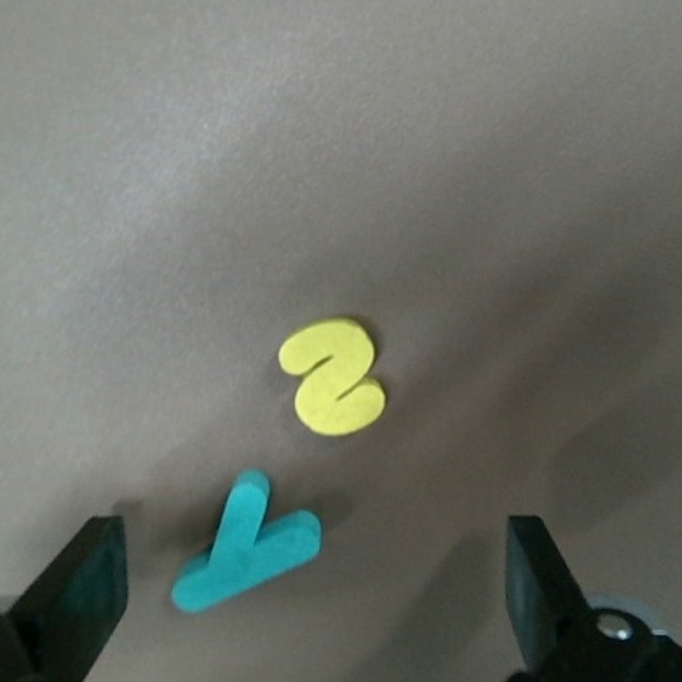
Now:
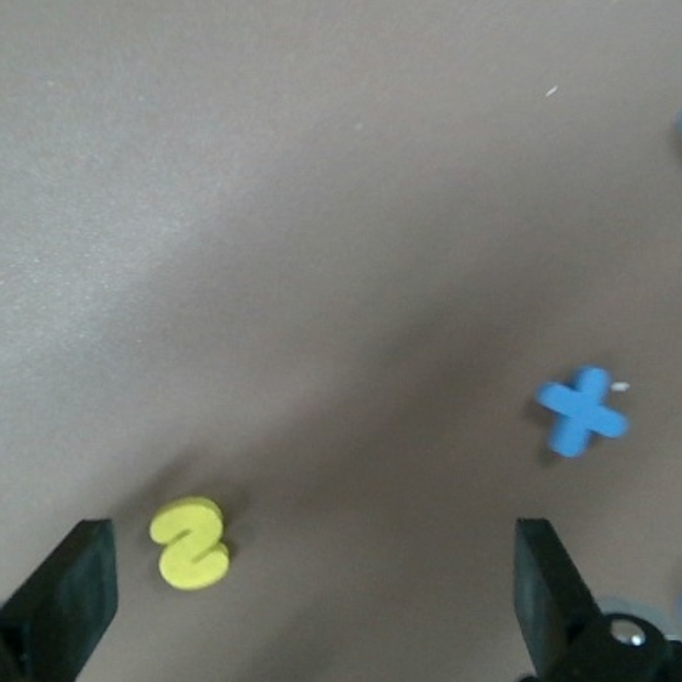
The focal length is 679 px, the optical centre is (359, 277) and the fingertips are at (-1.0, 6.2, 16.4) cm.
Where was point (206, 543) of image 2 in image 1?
[354, 374]
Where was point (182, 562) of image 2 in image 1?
[323, 399]
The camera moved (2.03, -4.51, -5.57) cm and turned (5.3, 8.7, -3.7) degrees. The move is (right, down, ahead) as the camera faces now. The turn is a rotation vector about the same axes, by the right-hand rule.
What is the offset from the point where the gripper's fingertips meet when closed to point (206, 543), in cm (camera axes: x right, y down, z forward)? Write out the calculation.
In image 1: (354, 374)
Lens distortion: small
With the camera's turn undone = (354, 374) rotated by (-5.3, -8.7, 3.7) degrees = (240, 437)
Disparity in y = 437 − 543 = -106 px
Pixels from centre = 437 − 277 = 160 px
Depth = (focal length × move down − pixels from centre × move ahead) / disparity = (679 × (-4.51) − 160 × (-5.57)) / (-106) = (-3062.29 − (-891.2)) / (-106) = -2171.09 / (-106) = 20.5 cm
Right of the camera = (x − centre x) × depth / focal length = (206 − 359) × 20.5 / 679 = -4.6 cm
Down from the camera = (y − centre y) × depth / focal length = (543 − 277) × 20.5 / 679 = 8.0 cm
Offset = (right, down, depth) − fingertips = (-4.6, 8.0, 20.5) − (-1.0, 6.2, 16.4) = (-3.6, 1.8, 4.1) cm
Is that point where the fingertips would close? no
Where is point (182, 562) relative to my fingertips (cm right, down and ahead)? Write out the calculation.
In image 1: (323, 399)
Lens distortion: small
With the camera's turn undone = (323, 399) rotated by (-5.3, -8.7, 3.7) degrees = (206, 462)
Disparity in y = 462 − 562 = -100 px
Pixels from centre = 462 − 277 = 185 px
Depth = (focal length × move down − pixels from centre × move ahead) / disparity = (679 × (-4.51) − 185 × (-5.57)) / (-100) = (-3062.29 − (-1030.45)) / (-100) = -2031.84 / (-100) = 20.3 cm
Right of the camera = (x − centre x) × depth / focal length = (182 − 359) × 20.3 / 679 = -5.3 cm
Down from the camera = (y − centre y) × depth / focal length = (562 − 277) × 20.3 / 679 = 8.5 cm
Offset = (right, down, depth) − fingertips = (-5.3, 8.5, 20.3) − (-1.0, 6.2, 16.4) = (-4.3, 2.3, 3.9) cm
Is that point where the fingertips would close? no
